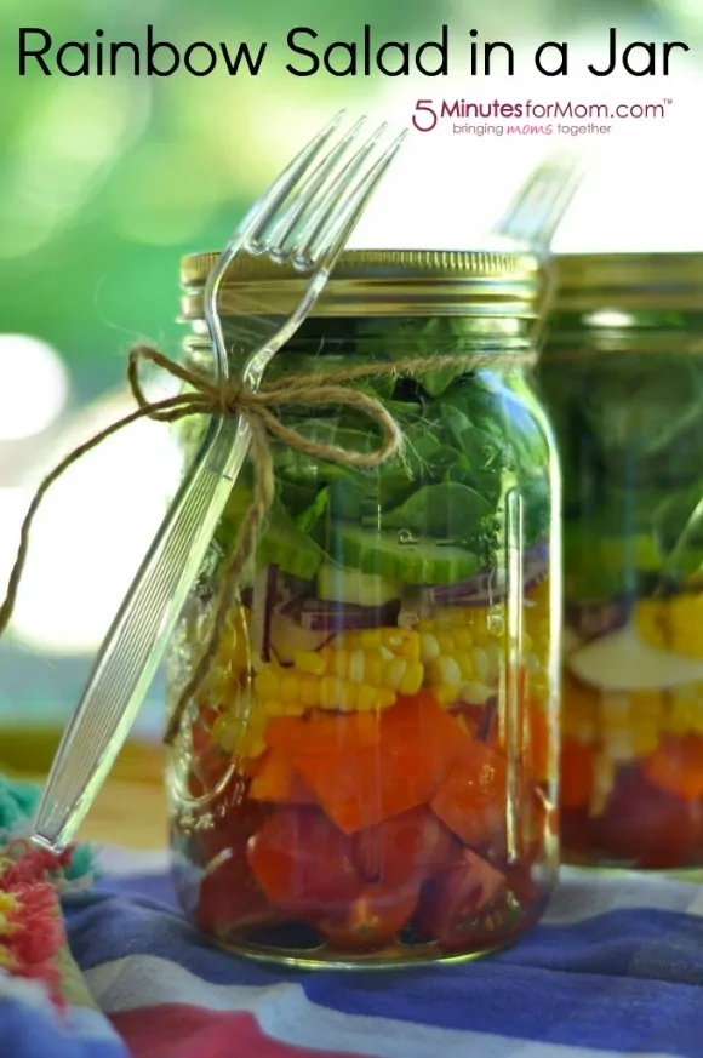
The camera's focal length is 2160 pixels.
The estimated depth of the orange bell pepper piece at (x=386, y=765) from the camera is 51.9 cm.
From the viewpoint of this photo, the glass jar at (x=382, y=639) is 51.4 cm away.
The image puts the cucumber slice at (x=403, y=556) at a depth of 51.6 cm.
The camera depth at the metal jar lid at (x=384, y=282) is 51.2 cm.
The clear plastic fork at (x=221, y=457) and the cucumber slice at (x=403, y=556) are 4.9 cm apart.
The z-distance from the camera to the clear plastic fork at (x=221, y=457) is 51.5 cm.
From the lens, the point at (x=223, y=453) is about 51.5 cm away.
